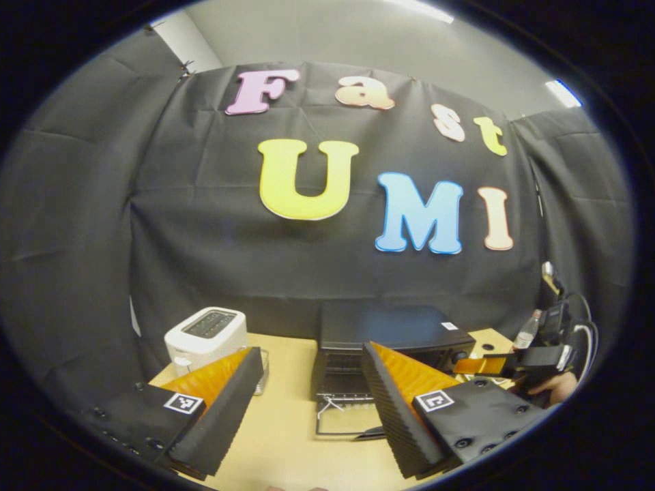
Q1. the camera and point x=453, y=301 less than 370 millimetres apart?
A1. no

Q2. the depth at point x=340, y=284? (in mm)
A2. 751

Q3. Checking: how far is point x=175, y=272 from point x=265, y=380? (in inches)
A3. 21.5

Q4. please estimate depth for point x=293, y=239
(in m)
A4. 0.722

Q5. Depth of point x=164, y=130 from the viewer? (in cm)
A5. 60.8

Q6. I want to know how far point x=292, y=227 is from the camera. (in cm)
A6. 71.9

